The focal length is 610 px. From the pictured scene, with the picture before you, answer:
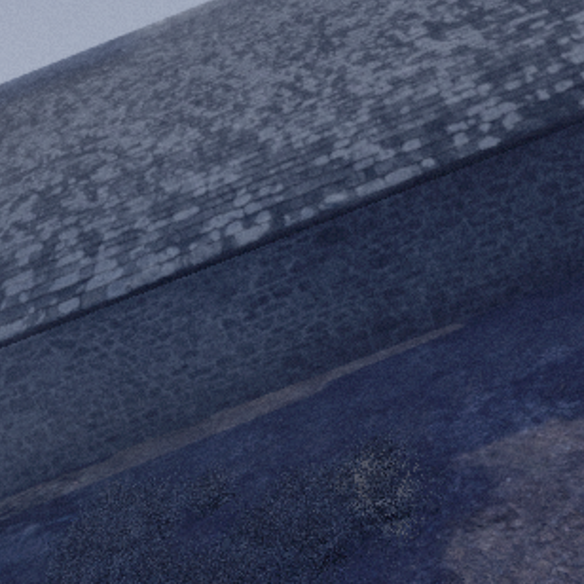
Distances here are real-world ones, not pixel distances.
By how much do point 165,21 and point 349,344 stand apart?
11.0 meters

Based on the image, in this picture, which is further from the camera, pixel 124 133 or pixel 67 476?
pixel 124 133

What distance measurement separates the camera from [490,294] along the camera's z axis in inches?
456

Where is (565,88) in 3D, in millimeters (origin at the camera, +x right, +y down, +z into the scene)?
(5260, -3900, 10862)

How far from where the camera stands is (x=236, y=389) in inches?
486

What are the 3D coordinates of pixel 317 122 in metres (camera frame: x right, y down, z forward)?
(0.54, -3.64, 12.50)

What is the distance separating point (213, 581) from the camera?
685 centimetres

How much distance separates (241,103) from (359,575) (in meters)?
10.2

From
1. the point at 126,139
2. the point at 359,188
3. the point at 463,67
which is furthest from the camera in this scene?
the point at 126,139

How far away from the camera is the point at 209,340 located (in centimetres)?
1214

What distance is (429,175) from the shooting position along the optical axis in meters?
10.9

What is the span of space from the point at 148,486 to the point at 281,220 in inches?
192

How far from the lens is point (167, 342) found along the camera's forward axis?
480 inches

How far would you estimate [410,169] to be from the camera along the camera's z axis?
436 inches

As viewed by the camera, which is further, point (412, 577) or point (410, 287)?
point (410, 287)

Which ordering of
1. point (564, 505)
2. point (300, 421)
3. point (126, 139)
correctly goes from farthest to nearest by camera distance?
point (126, 139)
point (300, 421)
point (564, 505)

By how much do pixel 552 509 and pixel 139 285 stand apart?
316 inches

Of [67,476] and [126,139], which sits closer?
[67,476]

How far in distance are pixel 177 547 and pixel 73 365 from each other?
5083 millimetres

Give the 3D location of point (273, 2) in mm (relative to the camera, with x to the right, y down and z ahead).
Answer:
(-522, -8024, 15738)

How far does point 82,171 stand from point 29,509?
22.7 ft

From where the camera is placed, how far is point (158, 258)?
12.0 meters

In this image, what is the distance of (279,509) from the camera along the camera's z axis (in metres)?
7.86
